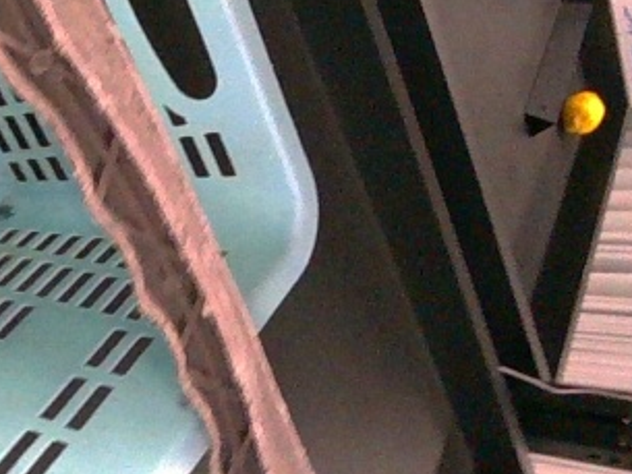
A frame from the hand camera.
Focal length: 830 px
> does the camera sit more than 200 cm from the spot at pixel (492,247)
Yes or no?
No.
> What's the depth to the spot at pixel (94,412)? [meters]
That's 0.335 m.
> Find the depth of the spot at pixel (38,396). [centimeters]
Estimated at 35.3 cm.
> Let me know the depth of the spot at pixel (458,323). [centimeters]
94.1 cm, roughly.
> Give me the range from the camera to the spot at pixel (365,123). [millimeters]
I'd say 799 mm.
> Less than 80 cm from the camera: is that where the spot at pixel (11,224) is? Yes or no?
Yes.
